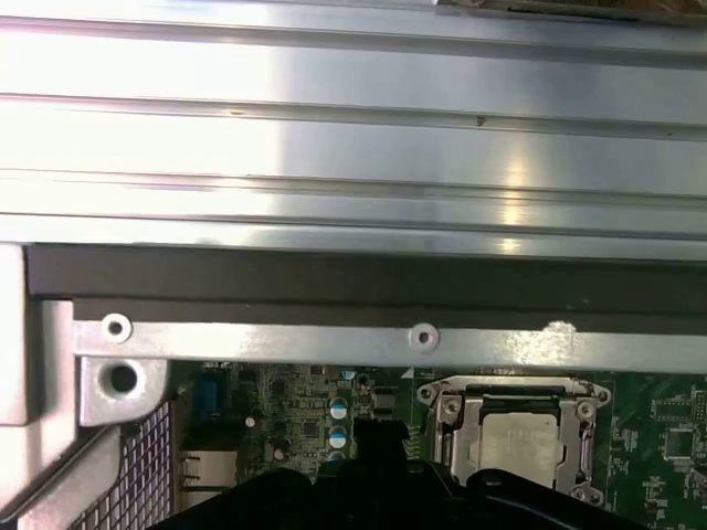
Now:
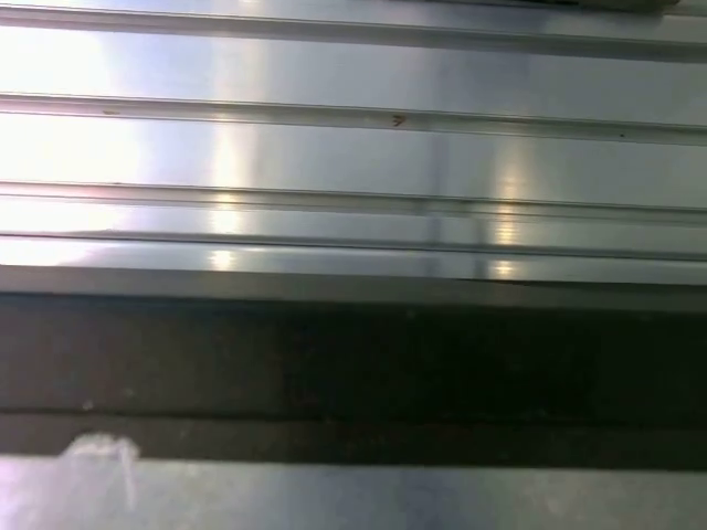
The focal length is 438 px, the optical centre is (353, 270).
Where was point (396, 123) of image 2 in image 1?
[479, 123]
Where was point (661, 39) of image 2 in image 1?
out of view
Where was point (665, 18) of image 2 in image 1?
out of view
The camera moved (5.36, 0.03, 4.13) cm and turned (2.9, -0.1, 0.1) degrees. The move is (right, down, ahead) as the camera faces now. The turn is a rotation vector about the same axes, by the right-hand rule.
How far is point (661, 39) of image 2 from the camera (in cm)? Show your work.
In image 1: out of view, so can't triangulate
Depth by eye: about 21.2 cm
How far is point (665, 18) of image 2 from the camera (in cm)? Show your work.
In image 1: out of view, so can't triangulate
Depth by eye: about 21.1 cm
